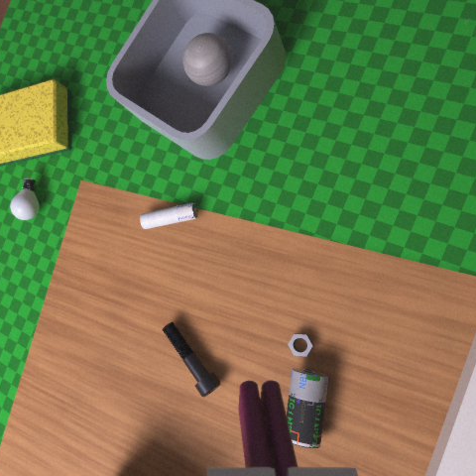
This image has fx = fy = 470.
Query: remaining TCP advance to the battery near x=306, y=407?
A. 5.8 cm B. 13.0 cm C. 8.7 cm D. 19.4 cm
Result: B. 13.0 cm
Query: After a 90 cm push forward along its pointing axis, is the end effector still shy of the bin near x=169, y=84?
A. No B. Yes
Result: A. No
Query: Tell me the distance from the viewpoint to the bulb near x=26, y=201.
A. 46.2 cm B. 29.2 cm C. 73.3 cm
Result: A. 46.2 cm
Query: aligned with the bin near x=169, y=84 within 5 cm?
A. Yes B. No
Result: A. Yes
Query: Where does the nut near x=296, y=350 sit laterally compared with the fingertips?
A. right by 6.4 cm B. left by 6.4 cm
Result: A. right by 6.4 cm
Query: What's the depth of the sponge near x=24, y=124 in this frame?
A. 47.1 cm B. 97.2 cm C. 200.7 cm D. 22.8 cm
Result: A. 47.1 cm
